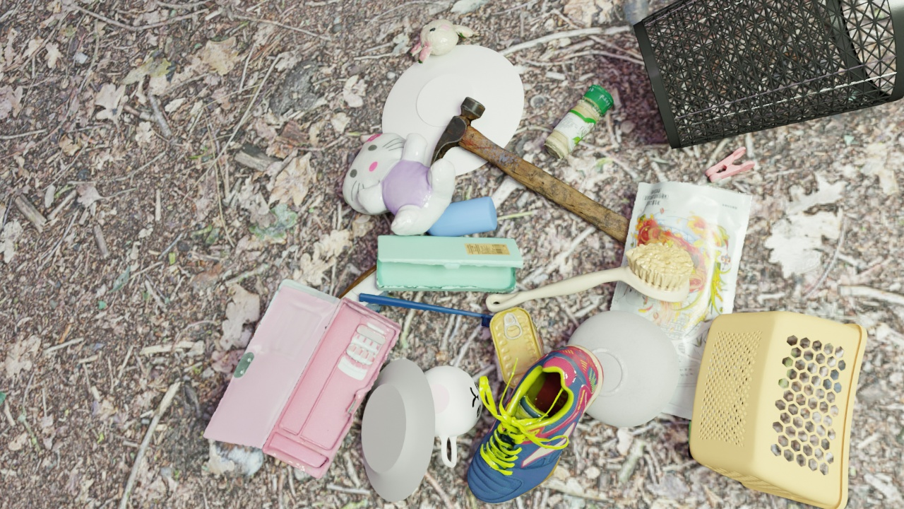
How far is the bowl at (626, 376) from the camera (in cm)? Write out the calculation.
Edges: (619, 310), (619, 428)
Real span parallel to the image plane ≈ 13.5 cm
Span in pixels = 428 − 310 = 118 px
Focal length ≈ 650 px
Distance = focal length × real span / span in pixels = 650 × 13.5 / 118 = 74.4 cm
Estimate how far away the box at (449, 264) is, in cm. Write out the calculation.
Edges: (376, 262), (523, 265)
Real span parallel to the image plane ≈ 19.1 cm
Span in pixels = √((523 − 376)² + (265 − 262)²) = 147 px
Distance = focal length × real span / span in pixels = 650 × 19.1 / 147 = 84.5 cm
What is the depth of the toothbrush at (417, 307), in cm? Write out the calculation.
Edges: (359, 297), (490, 321)
Real span parallel to the image plane ≈ 17.6 cm
Span in pixels = √((490 − 359)² + (321 − 297)²) = 133 px
Distance = focal length × real span / span in pixels = 650 × 17.6 / 133 = 86.0 cm
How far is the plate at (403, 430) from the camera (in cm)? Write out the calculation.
Edges: (403, 358), (393, 501)
Real span parallel to the image plane ≈ 18.0 cm
Span in pixels = √((403 − 393)² + (501 − 358)²) = 143 px
Distance = focal length × real span / span in pixels = 650 × 18.0 / 143 = 81.8 cm
